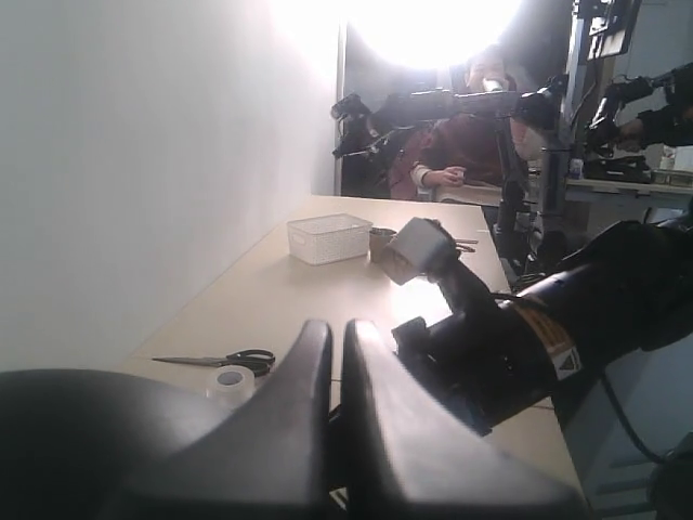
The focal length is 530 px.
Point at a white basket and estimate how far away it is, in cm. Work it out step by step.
Pixel: (326, 238)
Endpoints: (289, 245), (368, 232)
Apparent size = √((368 - 289)² + (245 - 232)²) = 80 px
Physical size ≈ 18.9 cm
Depth = focal length × physical size / apparent size = 530 × 18.9 / 80 = 125.2 cm
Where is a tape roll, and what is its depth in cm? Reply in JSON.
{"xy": [230, 384], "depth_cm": 73.5}
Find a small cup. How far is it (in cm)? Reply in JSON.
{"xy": [381, 233], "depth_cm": 126.0}
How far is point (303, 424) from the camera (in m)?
0.073
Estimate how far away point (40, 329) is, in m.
0.651
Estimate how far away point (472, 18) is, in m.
2.515
